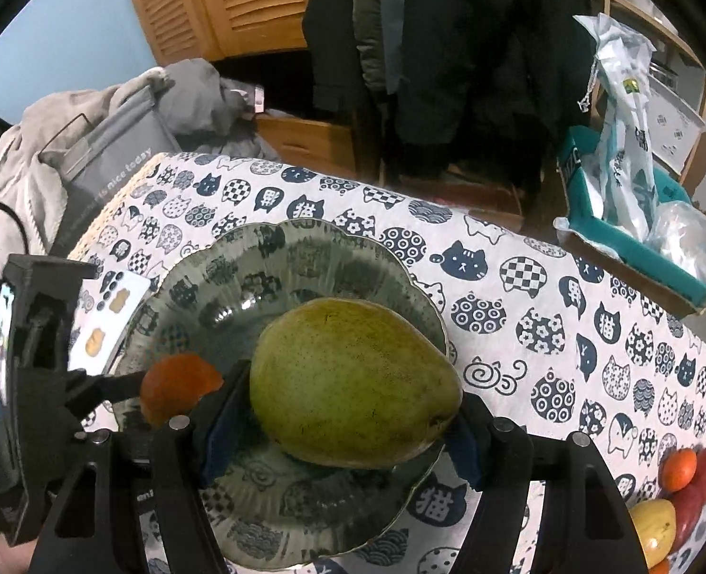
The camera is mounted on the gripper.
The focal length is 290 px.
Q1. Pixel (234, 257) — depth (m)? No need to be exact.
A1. 0.26

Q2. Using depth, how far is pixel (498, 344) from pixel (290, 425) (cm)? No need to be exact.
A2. 16

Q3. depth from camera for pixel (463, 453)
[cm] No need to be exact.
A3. 7

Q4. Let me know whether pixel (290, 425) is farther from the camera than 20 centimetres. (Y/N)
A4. N

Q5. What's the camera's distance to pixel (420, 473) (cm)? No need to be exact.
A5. 12

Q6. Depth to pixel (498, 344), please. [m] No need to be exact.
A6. 0.19

